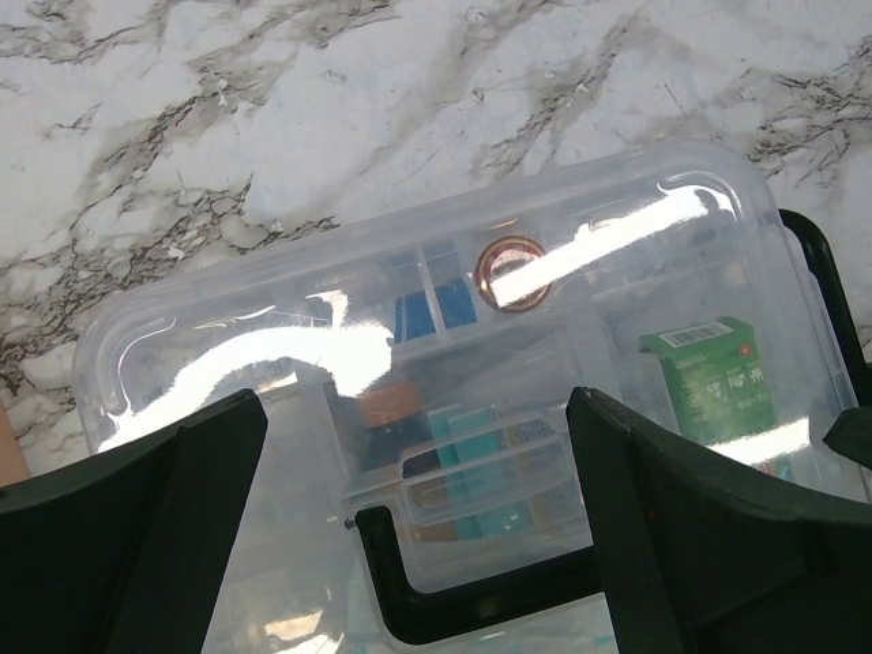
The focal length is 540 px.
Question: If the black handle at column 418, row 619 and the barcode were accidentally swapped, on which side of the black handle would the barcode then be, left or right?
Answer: Left

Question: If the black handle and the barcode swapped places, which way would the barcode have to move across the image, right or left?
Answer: Left

